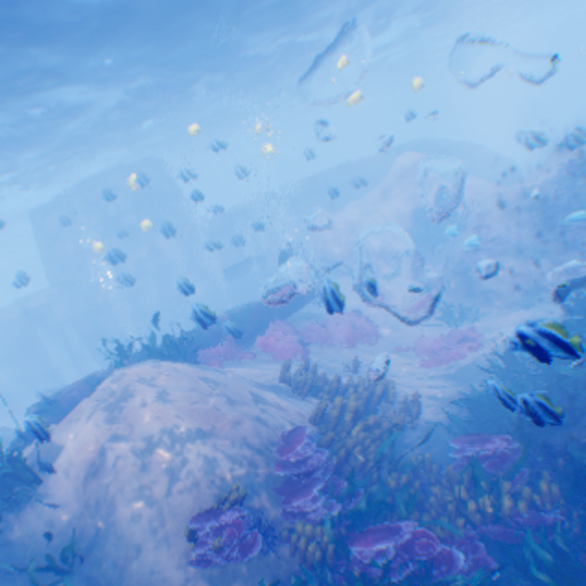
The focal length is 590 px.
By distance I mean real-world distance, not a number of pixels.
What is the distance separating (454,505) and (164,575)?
15.5 ft

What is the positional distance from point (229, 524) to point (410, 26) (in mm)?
36174

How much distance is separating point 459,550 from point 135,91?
25.2 metres

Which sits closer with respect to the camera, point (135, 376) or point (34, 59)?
point (135, 376)

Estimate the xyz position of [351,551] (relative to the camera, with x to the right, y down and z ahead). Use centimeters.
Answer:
(88, 401, 873)

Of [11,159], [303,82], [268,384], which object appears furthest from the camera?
[303,82]

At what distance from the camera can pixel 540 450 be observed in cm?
1089

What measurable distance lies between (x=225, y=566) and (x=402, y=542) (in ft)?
8.95

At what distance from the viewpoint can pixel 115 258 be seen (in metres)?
17.8

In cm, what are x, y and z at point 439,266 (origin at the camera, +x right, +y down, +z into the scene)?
(596, -89, 2610)

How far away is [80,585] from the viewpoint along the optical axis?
8548 mm

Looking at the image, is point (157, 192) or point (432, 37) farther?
point (432, 37)

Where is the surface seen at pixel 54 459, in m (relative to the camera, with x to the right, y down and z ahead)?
(-4.47, 3.12, 10.23)

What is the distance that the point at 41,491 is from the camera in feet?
32.3

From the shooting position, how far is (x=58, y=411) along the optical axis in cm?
1359

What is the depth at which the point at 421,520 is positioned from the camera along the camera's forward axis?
905 centimetres

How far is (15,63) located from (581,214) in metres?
17.9

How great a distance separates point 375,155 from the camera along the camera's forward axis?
3807 cm

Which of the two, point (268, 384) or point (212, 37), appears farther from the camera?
point (212, 37)

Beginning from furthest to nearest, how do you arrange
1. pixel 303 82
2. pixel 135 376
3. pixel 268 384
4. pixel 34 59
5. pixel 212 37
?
pixel 303 82 > pixel 212 37 > pixel 34 59 > pixel 268 384 > pixel 135 376

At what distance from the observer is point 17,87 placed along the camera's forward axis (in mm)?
21291

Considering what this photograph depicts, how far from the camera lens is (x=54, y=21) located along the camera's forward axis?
17.5m

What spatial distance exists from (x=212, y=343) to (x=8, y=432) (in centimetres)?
986
